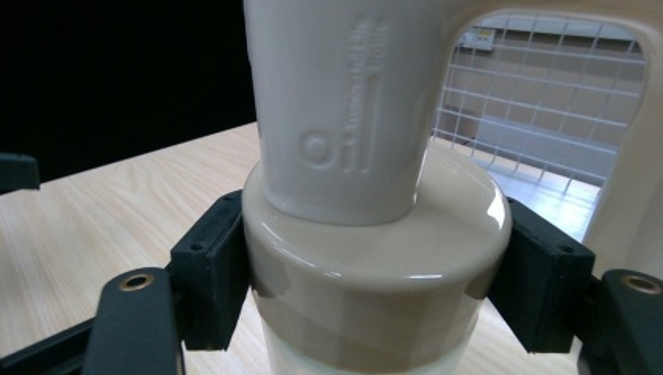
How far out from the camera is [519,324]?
0.238ft

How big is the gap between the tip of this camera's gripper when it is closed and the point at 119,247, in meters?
0.25

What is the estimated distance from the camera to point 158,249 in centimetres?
27.4

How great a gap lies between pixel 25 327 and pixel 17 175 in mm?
100

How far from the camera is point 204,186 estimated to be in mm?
358

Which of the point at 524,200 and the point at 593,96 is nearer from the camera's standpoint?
the point at 524,200

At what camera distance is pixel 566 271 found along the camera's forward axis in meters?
0.06

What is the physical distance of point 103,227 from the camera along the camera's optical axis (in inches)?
11.71

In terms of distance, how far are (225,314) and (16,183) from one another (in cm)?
25.4

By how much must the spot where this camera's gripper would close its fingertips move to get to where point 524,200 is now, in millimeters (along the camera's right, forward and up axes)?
(178, 214, -6)

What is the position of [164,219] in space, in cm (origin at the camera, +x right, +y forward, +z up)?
(-15.1, 30.8, -2.9)

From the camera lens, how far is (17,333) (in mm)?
207

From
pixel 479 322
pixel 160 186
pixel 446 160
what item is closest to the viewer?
pixel 446 160

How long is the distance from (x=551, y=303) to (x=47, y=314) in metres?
0.28

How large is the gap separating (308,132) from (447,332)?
0.141 ft

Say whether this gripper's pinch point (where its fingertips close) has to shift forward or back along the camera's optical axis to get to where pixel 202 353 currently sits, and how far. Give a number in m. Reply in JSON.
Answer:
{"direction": "forward", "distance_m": 0.084}

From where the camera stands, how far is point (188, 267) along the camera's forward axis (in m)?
0.06

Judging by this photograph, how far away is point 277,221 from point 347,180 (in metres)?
0.01

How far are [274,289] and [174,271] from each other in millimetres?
21

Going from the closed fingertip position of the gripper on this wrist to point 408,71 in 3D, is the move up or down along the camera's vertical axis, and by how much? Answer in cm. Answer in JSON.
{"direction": "up", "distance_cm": 2.2}

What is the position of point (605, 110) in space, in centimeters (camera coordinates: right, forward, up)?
(101.2, 124.1, 28.4)

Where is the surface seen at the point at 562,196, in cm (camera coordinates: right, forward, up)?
(22.8, 33.3, -0.9)

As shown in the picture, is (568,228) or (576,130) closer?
(568,228)

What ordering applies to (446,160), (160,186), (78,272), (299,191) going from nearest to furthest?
(299,191) < (446,160) < (78,272) < (160,186)

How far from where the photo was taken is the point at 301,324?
60 millimetres

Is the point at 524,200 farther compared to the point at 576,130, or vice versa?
the point at 576,130

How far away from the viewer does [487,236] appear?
2.36 inches
